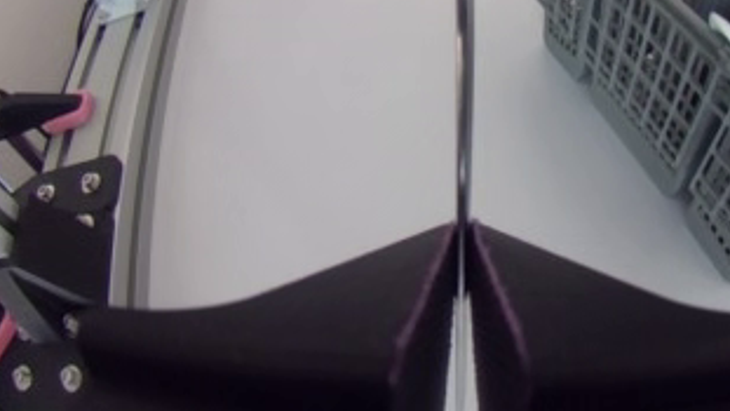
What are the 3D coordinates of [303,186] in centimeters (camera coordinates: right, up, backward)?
(-3.7, 1.1, -32.4)

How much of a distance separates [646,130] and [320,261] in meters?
0.19

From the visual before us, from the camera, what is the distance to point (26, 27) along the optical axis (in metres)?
1.56

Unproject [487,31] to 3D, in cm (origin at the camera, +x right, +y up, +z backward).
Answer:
(8.5, 12.2, -35.6)

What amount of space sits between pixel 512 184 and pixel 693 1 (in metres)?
0.14

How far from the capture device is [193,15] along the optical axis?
1.465ft

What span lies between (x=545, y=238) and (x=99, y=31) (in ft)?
1.26

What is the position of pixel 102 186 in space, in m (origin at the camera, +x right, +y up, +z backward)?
(-0.161, 0.004, -0.299)

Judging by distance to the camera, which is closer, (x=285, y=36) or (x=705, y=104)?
(x=705, y=104)

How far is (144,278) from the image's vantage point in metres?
0.31

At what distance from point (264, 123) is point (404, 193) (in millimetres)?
116

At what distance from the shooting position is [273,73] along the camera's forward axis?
0.38 m

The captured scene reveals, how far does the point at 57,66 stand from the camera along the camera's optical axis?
5.729 feet

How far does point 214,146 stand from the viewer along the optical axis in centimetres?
35.7

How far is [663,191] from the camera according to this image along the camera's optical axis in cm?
26.1

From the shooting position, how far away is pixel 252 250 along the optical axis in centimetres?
30.9

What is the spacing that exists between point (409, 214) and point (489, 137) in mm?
68

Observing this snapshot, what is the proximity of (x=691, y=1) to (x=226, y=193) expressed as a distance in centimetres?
28.4

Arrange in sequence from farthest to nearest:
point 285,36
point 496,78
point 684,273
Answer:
point 285,36 > point 496,78 > point 684,273

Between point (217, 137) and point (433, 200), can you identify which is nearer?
point (433, 200)

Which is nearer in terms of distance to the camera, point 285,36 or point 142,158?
point 142,158

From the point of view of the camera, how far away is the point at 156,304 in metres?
0.30

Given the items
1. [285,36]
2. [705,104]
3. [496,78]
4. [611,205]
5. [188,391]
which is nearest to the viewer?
[188,391]
